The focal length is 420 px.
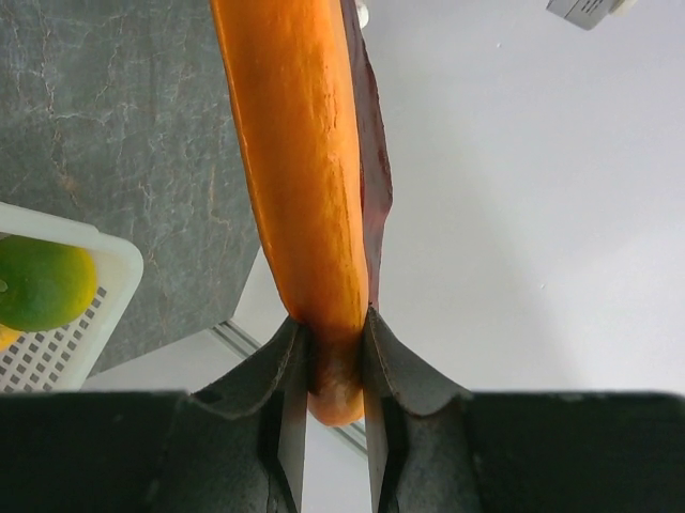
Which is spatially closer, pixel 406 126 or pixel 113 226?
pixel 113 226

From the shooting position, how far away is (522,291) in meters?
0.545

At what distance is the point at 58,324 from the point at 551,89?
55.5 centimetres

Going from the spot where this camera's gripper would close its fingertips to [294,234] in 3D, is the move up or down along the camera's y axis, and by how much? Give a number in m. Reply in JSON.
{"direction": "up", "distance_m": 0.027}

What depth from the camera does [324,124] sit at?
9.6 centimetres

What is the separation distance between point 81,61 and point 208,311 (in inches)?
16.63

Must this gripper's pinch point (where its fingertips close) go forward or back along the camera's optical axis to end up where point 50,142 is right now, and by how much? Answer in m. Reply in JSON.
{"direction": "forward", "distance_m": 0.182}

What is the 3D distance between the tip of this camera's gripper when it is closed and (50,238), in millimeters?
212

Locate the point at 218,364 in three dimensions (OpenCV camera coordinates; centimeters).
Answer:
(-20.2, 17.9, 69.4)

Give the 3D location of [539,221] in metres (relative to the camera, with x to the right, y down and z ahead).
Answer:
(0.250, -0.045, 0.522)

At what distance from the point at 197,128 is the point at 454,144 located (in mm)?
320

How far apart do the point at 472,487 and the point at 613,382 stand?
1.993 ft

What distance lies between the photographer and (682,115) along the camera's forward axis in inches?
17.52

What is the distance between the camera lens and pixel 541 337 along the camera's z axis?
0.545 metres

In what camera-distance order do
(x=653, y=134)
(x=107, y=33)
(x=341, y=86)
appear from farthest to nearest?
(x=653, y=134) → (x=107, y=33) → (x=341, y=86)

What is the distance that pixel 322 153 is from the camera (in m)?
0.098

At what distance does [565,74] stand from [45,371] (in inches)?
24.02

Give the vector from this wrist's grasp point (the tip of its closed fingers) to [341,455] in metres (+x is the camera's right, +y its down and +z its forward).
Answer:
(0.004, 0.284, 0.491)

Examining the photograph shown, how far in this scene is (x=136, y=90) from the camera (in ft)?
1.203

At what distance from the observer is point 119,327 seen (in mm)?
513

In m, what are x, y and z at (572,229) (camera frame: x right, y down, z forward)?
(0.283, -0.035, 0.508)

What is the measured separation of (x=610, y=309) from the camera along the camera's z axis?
1.659ft

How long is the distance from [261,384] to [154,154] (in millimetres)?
402

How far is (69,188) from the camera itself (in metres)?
0.364

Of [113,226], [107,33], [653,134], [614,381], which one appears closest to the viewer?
[107,33]
